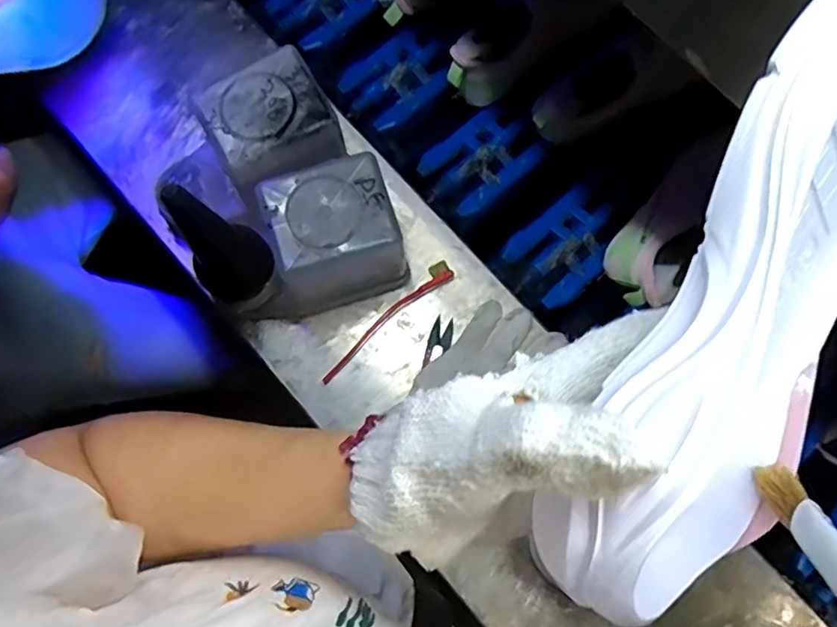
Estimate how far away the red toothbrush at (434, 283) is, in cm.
59.2
